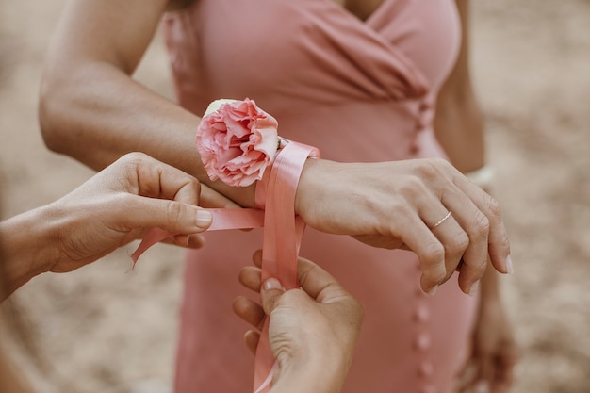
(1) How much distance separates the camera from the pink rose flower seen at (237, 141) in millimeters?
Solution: 794 mm.
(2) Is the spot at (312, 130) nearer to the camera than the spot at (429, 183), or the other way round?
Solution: The spot at (429, 183).
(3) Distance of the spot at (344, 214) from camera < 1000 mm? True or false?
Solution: True.
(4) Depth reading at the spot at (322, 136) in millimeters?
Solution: 989 mm.
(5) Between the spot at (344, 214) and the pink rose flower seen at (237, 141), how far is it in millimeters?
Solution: 94 mm.
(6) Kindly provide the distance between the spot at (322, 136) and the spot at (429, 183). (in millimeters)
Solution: 211 mm.
